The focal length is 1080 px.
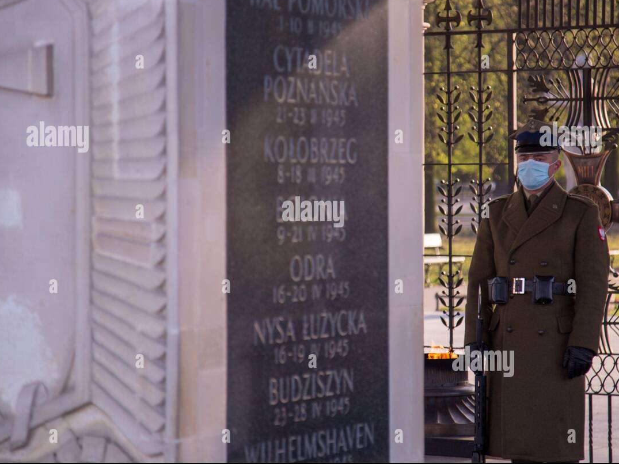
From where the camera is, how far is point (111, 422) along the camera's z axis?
4022mm

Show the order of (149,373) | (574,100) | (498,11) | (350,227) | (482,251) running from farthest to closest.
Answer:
1. (498,11)
2. (574,100)
3. (482,251)
4. (350,227)
5. (149,373)

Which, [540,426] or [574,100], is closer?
[540,426]

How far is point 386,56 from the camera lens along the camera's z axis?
4711 mm

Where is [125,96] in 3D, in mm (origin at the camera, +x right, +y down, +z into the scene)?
(-666, -490, 3894)

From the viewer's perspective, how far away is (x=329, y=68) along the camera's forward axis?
176 inches

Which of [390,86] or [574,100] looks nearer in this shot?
[390,86]

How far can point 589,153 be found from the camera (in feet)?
21.7

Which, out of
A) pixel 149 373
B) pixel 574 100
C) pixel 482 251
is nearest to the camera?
pixel 149 373

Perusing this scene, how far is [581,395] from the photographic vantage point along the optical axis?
508cm

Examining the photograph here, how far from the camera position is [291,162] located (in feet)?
14.1

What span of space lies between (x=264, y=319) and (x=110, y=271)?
2.03ft

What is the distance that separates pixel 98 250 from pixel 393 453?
166 cm

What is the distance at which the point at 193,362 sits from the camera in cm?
389

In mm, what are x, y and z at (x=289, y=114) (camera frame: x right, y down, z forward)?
(-81, -471, 4304)

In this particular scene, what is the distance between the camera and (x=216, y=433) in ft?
13.0

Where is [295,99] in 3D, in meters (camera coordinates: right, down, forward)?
(-0.06, -0.53, 4.32)

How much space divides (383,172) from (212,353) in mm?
1236

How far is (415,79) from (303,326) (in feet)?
4.24

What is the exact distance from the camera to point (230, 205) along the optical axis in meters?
4.03

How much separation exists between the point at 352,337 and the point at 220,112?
1204 mm

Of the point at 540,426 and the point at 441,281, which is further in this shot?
the point at 441,281

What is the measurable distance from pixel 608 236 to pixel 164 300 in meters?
24.6
